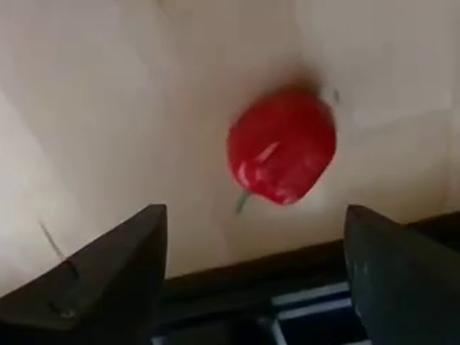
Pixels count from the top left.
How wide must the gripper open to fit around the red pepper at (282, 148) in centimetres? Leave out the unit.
3.4
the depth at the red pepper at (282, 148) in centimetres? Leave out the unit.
13.8
